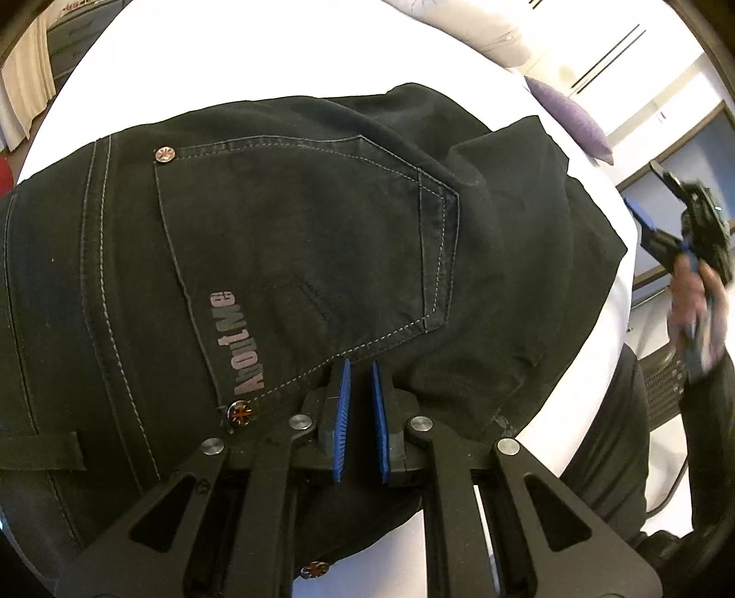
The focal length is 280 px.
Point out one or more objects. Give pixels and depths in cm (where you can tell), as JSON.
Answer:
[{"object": "white bed", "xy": [229, 60]}, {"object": "purple cushion", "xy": [573, 115], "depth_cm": 75.5}]

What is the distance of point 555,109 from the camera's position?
79.5 cm

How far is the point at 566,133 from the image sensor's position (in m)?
0.823
